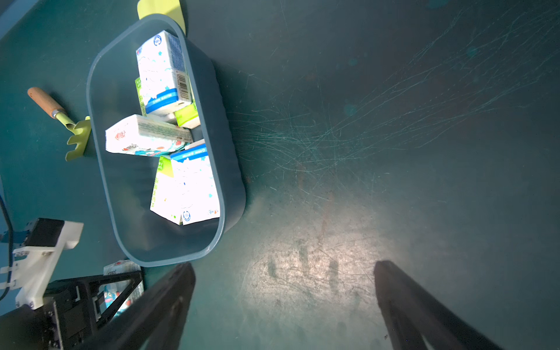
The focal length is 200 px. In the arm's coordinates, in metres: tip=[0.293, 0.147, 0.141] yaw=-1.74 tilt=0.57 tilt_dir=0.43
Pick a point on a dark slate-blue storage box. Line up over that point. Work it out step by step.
Dark slate-blue storage box: pixel (232, 169)
Spot straight below the gripper: (320, 214)
Offset right in the picture ≈ -0.094 m
Offset up in the picture ≈ 0.046 m
Picture right, in the arm's axes = (cos(yaw), sin(yaw)) = (cos(-1.74), sin(-1.74)) = (-0.168, -0.986)
Picture up, in the arm's axes = (-sin(yaw), cos(yaw)) = (0.986, -0.168)
Move = offset right · picture right + offset up · picture up = -0.094 · (-0.168, -0.986) + 0.046 · (0.986, -0.168) = (0.061, 0.085) m
Goal = tip + move = (0.293, 0.147) + (0.061, 0.085) = (0.354, 0.232) m
Length of the move = √(0.061² + 0.085²) = 0.105 m
Lined up before the move (within 0.02 m)? 0.105 ≥ 0.02, so no
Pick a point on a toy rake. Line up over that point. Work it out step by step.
Toy rake: pixel (78, 133)
Spot straight below the gripper: (320, 214)
Offset right in the picture ≈ -0.412 m
Offset up in the picture ≈ 0.099 m
Picture right, in the arm's axes = (cos(yaw), sin(yaw)) = (cos(-1.74), sin(-1.74)) = (-0.168, -0.986)
Picture up, in the arm's axes = (-sin(yaw), cos(yaw)) = (0.986, -0.168)
Move = offset right · picture right + offset up · picture up = -0.412 · (-0.168, -0.986) + 0.099 · (0.986, -0.168) = (0.167, 0.390) m
Goal = tip + move = (0.293, 0.147) + (0.167, 0.390) = (0.460, 0.537) m
Length of the move = √(0.167² + 0.390²) = 0.424 m
Lined up before the move (within 0.02 m)? 0.424 ≥ 0.02, so no
